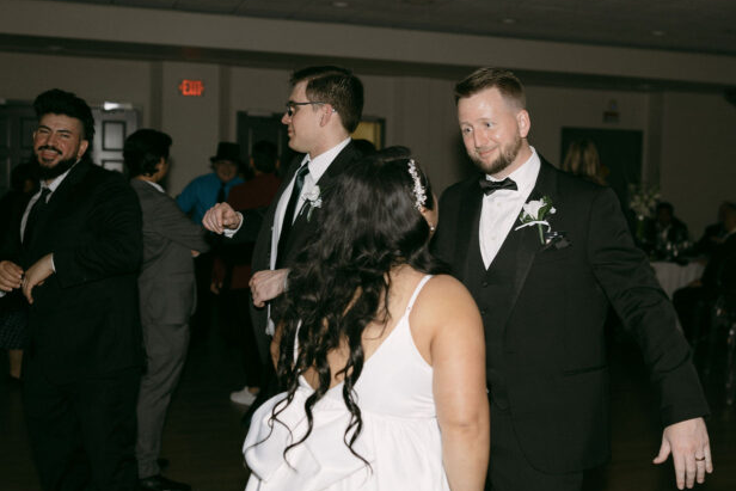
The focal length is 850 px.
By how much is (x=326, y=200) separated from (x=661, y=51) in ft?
35.0

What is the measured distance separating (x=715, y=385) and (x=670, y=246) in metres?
2.65

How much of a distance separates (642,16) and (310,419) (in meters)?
8.43

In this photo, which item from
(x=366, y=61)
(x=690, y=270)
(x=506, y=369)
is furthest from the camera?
(x=366, y=61)

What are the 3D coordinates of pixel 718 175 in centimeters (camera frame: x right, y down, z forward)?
(586, -118, 1369)

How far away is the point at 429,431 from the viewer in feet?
6.14

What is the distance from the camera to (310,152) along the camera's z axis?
2801 millimetres

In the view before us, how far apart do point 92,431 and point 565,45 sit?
30.3 ft

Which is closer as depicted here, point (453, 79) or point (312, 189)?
point (312, 189)

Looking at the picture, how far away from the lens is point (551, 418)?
7.46 ft

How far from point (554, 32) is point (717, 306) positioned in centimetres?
470

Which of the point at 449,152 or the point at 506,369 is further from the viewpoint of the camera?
the point at 449,152

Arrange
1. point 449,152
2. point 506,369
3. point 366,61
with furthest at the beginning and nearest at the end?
point 449,152
point 366,61
point 506,369

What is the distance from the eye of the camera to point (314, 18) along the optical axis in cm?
987

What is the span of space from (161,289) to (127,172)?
0.58 m

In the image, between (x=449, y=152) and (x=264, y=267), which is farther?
(x=449, y=152)

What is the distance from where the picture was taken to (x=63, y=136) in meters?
3.15

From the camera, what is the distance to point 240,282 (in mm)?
5585

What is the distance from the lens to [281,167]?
945 centimetres

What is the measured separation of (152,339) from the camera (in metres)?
4.19

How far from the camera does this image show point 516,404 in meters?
2.30

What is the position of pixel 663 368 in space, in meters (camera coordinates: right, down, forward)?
(0.77, 0.32, 2.15)

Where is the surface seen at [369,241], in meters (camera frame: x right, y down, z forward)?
(0.01, -0.01, 1.80)
